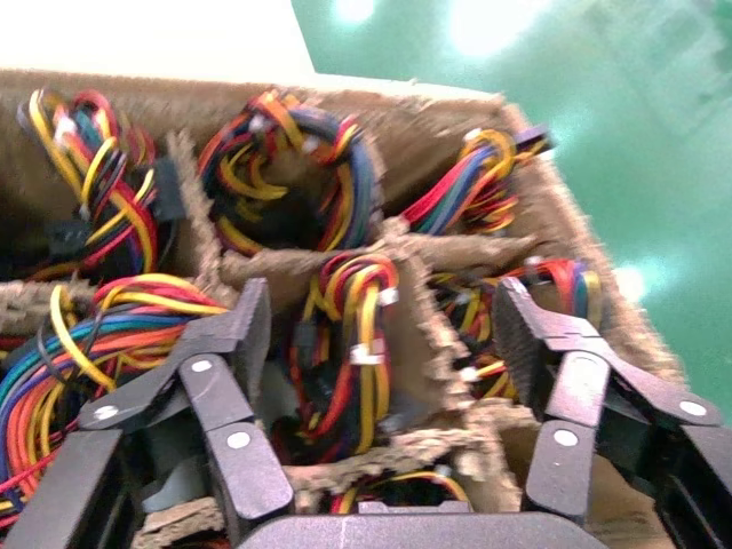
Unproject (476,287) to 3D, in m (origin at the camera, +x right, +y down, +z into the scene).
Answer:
(0.061, 0.007, 0.279)

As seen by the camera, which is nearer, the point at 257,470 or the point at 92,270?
the point at 257,470

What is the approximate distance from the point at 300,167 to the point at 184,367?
6.92 inches

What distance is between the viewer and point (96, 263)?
0.188 m

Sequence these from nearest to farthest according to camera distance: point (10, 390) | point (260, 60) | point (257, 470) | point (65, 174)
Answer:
1. point (257, 470)
2. point (10, 390)
3. point (65, 174)
4. point (260, 60)

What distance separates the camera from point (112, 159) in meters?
0.170

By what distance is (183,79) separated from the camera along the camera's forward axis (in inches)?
8.95

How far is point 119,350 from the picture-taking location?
0.141 m

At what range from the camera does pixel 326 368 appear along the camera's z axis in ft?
0.785

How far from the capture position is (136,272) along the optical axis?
0.643ft

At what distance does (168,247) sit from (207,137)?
62 mm

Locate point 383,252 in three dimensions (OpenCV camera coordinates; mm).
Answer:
(8, -11, 243)

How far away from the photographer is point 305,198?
0.277 meters

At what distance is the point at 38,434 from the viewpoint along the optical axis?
0.130 meters

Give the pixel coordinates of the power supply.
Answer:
[347, 344]

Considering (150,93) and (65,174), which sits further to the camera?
(150,93)

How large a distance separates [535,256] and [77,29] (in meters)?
0.606

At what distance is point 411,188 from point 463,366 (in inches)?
4.76
